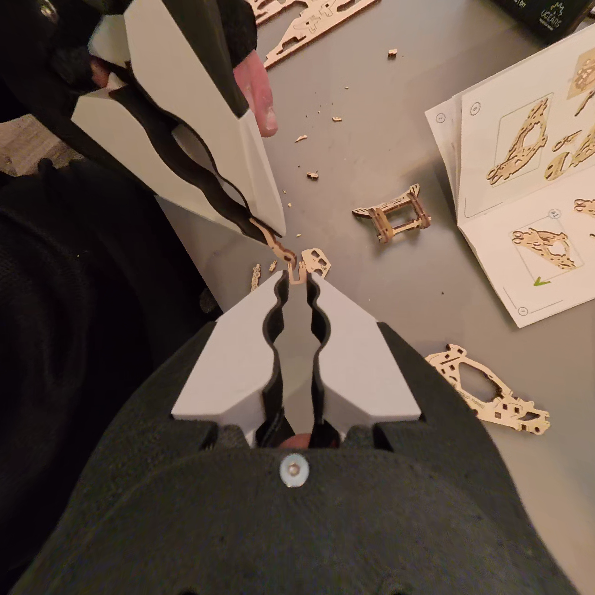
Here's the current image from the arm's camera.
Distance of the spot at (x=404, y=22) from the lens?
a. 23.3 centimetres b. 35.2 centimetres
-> a
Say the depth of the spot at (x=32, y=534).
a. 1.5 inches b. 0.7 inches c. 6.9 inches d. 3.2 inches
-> c
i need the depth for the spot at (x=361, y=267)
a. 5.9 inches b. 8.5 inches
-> b
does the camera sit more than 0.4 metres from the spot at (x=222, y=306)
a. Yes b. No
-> b
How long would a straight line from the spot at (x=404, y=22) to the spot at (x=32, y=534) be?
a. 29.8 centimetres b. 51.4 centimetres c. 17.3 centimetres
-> b
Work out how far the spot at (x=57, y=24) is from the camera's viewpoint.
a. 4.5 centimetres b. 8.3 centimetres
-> b
